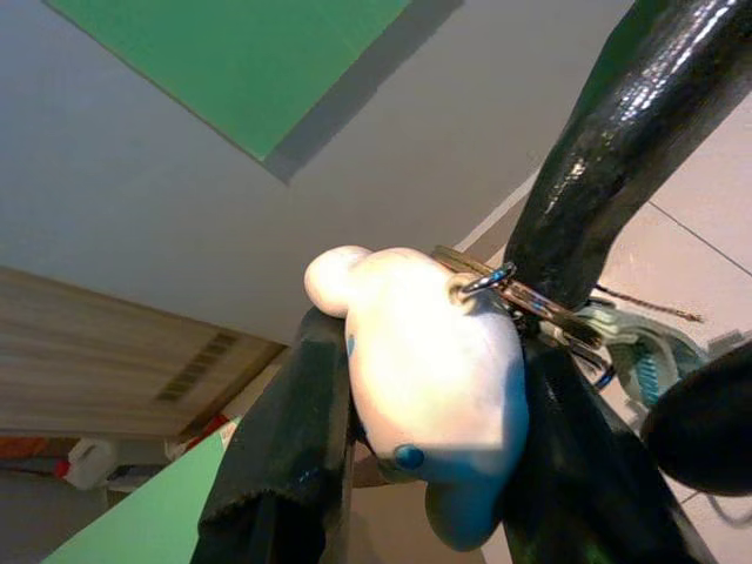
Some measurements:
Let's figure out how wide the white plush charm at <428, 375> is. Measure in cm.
2.5 centimeters
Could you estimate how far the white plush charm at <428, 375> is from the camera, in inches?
2.5 inches
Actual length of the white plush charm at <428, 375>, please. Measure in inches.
1.7 inches
